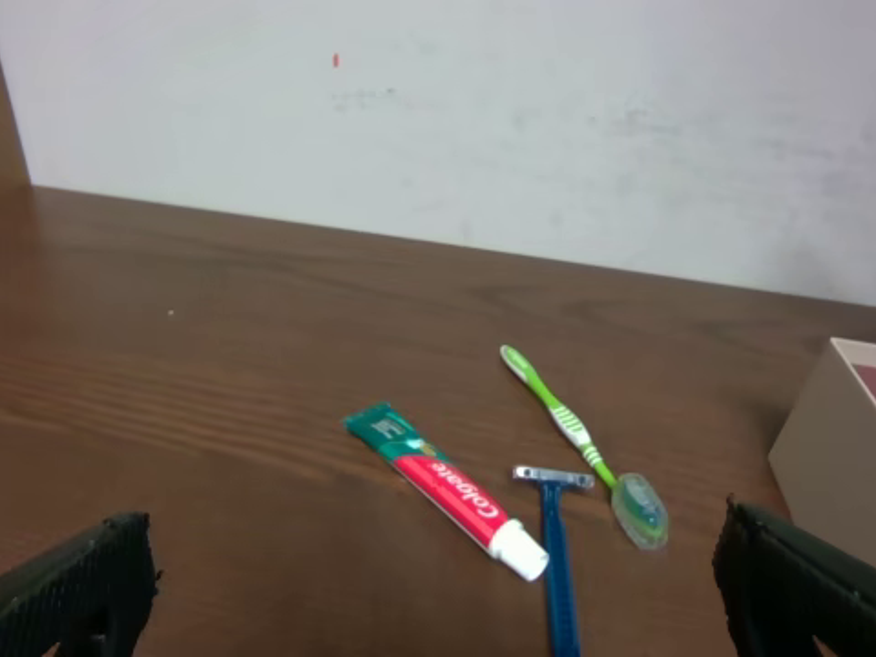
Does the green toothbrush lie closer than 0.13 m to the tips of the claw? Write 1 for yes and 0 for no. -> 0
How far in front of the end effector tip, along its axis, is the toothpaste tube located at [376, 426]? -> Roughly 0.221 m.
How far should you strafe to line up with the toothpaste tube? -> Left by 0.029 m.
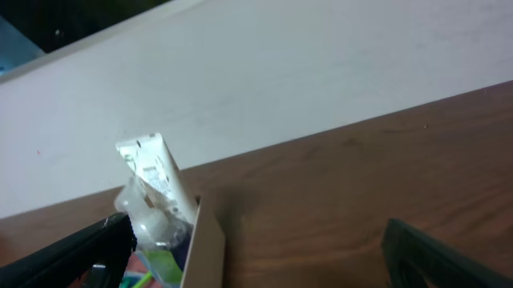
Does the white tube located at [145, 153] lie closer than 0.1 m to the tips of the claw? Write 1 for yes and 0 for no. -> 0
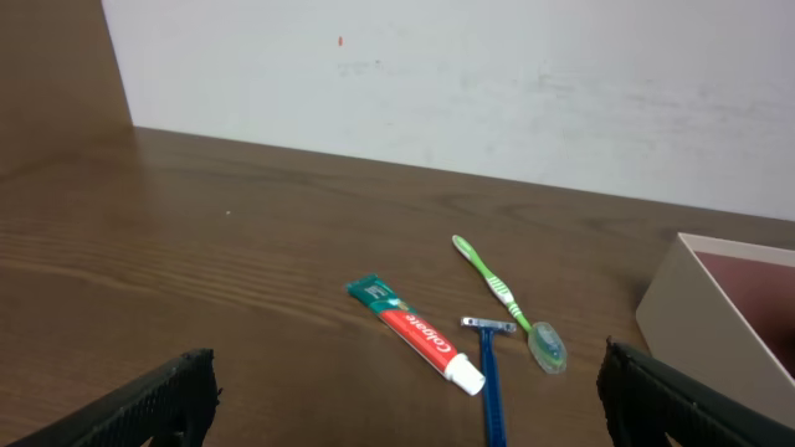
Does the green toothbrush lie closer than 0.5 m to the tips of the claw? Write 1 for yes and 0 for no. -> 1
